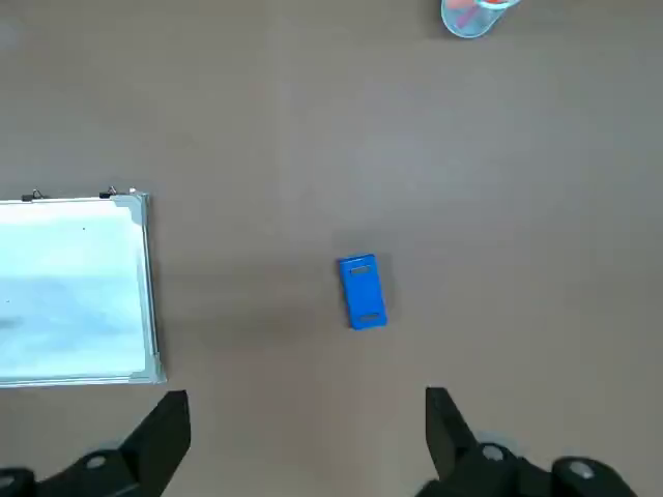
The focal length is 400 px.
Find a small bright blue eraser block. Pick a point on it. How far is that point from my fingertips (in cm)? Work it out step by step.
Where the fingertips would meet: pixel (310, 390), depth ≈ 15.6 cm
Small bright blue eraser block: pixel (359, 276), depth ≈ 59.0 cm
Ahead = object depth - fingertip depth = 59.0 - 15.6 = 43.4 cm
Right of the fingertips ≈ 4.8 cm
Down from the fingertips ≈ -1.5 cm
Distance = √(ahead² + right² + down²) = √(43.4² + 4.8² + (-1.5)²) = 43.7 cm
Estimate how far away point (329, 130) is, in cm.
60.0
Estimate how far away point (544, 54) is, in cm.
58.6
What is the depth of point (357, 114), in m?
0.597
